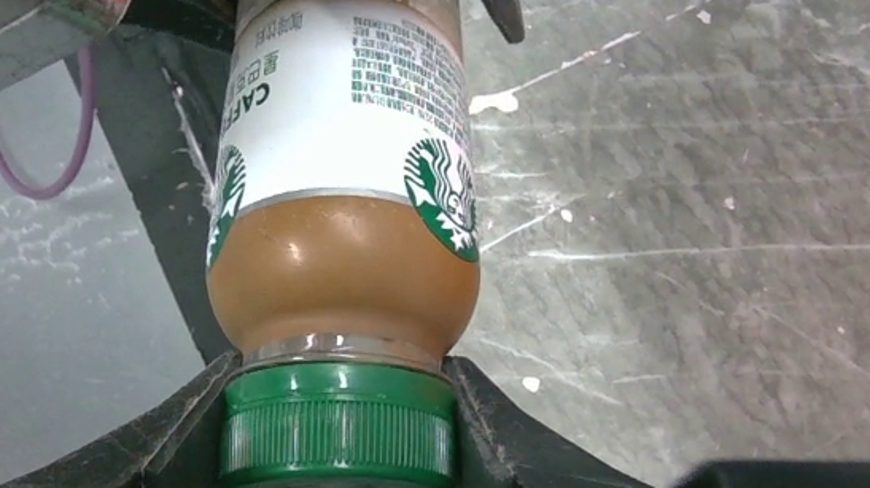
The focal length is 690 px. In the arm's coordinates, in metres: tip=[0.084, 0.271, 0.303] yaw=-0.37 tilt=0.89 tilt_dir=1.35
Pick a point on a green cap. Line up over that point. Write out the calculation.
Green cap: pixel (336, 428)
Where the gripper would land: (348, 367)
Gap right in the picture: about 0.007 m
Gap up in the picture: about -0.005 m
Picture right, in the arm's axes = (cos(yaw), sin(yaw)) = (cos(-0.37), sin(-0.37)) = (0.932, -0.362)
Picture up, in the arm's axes = (-sin(yaw), cos(yaw)) = (0.362, 0.932)
Move = gap right * picture right + gap up * picture up = 0.007 * (0.932, -0.362) + (-0.005) * (0.362, 0.932) = (0.005, -0.007) m
Target = tip + move = (0.084, 0.271) + (0.005, -0.007) = (0.089, 0.264) m
Length of the move = sqrt(0.005^2 + (-0.007)^2) = 0.009 m
Lined up before moving (within 0.02 m)? 0.009 < 0.02, so yes
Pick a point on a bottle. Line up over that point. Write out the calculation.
Bottle: pixel (341, 236)
Where the gripper would land: (348, 367)
Gap right in the picture: about 0.006 m
Gap up in the picture: about 0.026 m
Picture right, in the arm's axes = (cos(yaw), sin(yaw)) = (cos(-0.37), sin(-0.37)) = (0.932, -0.362)
Picture up, in the arm's axes = (-sin(yaw), cos(yaw)) = (0.362, 0.932)
Move = gap right * picture right + gap up * picture up = 0.006 * (0.932, -0.362) + 0.026 * (0.362, 0.932) = (0.015, 0.022) m
Target = tip + move = (0.084, 0.271) + (0.015, 0.022) = (0.099, 0.293) m
Length of the move = sqrt(0.015^2 + 0.022^2) = 0.027 m
Lined up before moving (within 0.02 m)? 0.027 >= 0.02, so no
